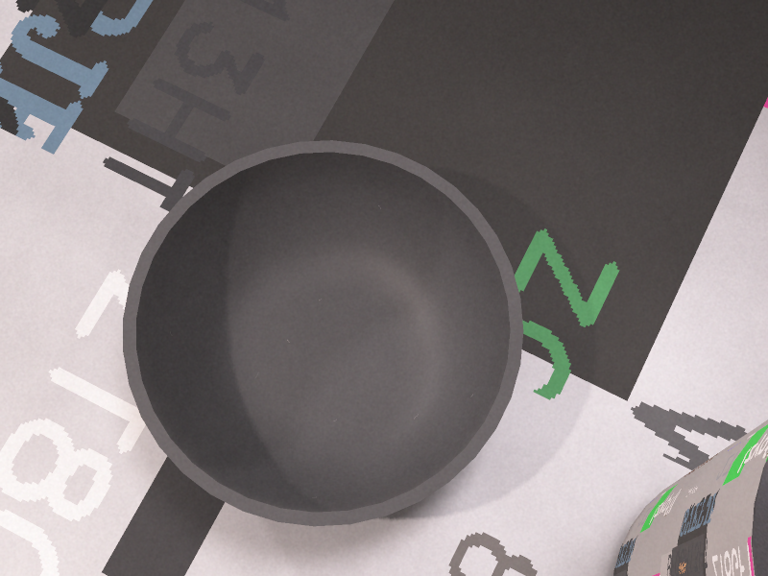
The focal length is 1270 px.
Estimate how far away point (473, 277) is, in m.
0.304
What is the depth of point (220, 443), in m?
0.298
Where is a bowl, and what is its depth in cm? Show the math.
Position in the image: (323, 333)
Edges: (123, 333), (522, 333)
Size in pixels = 522 - 123 = 399 px
Real size ~ 9.0 cm
Distance = focal length * real size / size in pixels = 1270 * 9.0 / 399 = 28.6 cm
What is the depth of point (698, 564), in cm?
21.8
